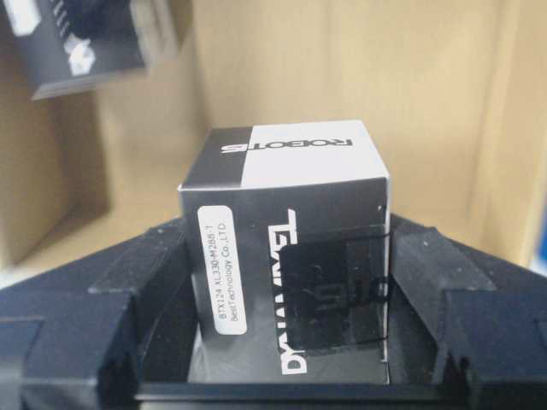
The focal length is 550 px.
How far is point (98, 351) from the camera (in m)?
0.082
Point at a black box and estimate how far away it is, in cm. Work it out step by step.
Position in the image: (285, 202)
Endpoints: (190, 251), (387, 251)
Span in the image = 387 − 190 = 197 px
Actual span ≈ 4.7 cm
Distance = focal length × actual span ÷ span in the image = 550 × 4.7 ÷ 197 = 13.1 cm
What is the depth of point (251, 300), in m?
0.136
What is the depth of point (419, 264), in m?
0.113
